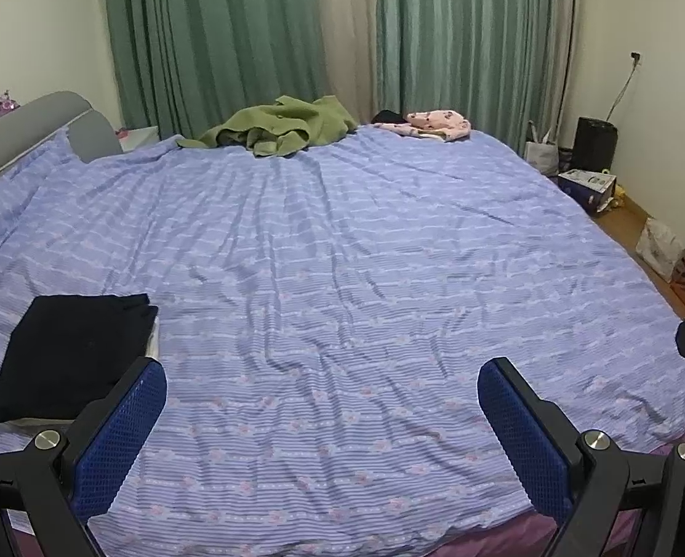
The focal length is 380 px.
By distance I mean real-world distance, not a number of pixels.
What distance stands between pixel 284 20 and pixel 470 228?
1876mm

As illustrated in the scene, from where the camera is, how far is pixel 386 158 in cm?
134.4

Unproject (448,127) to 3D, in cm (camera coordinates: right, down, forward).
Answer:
(49.0, -67.9, 158.1)

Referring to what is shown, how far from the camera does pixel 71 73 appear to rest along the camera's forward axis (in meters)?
1.526

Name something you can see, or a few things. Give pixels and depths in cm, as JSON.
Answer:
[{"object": "bed", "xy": [357, 266], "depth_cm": 83.4}, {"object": "pink garment", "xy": [440, 124], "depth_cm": 159.3}]

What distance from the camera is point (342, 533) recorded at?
1.389 feet

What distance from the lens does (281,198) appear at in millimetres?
1064

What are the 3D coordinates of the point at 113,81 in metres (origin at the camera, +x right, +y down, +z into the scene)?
(-1.552, -1.326, 1.973)

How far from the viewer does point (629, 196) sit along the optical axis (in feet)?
7.232

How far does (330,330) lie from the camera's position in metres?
0.703

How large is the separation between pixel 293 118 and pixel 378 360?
1.214m

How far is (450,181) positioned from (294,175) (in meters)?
0.520

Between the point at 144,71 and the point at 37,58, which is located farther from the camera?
the point at 144,71

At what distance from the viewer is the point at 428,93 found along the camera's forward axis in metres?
2.275

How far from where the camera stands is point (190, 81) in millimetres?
2049

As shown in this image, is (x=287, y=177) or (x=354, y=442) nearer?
(x=354, y=442)

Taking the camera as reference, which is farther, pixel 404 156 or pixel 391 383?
pixel 404 156

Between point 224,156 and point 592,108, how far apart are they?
9.009ft
